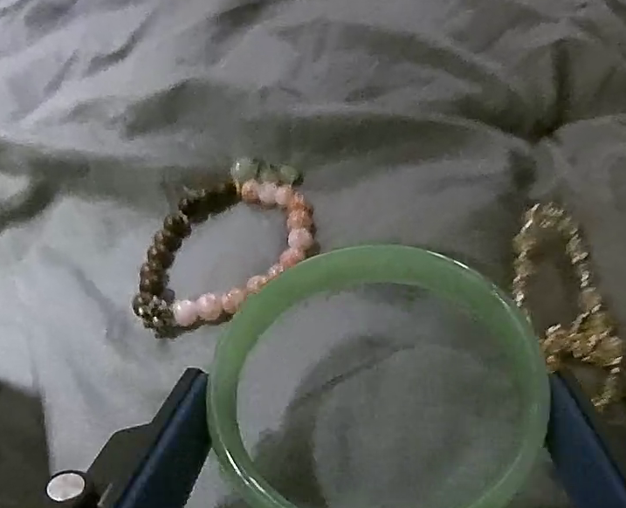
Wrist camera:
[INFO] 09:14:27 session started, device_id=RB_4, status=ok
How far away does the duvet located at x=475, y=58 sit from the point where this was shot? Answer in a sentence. That's 238 millimeters.
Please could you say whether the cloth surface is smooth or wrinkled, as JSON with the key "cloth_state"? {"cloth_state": "wrinkled"}
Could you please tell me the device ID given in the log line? The device ID is RB_4.
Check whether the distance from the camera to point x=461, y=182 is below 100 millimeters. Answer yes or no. No
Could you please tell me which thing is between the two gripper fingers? A smooth green bangle is between the two gripper fingers.
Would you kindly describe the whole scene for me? A gripper with dark fingers is holding a green bangle over a rumpled grey cloth. A bracelet of dark brown, pink and green beads lies on the cloth to the left, and a gold-coloured, chain-like piece of jewellery lies to the right.
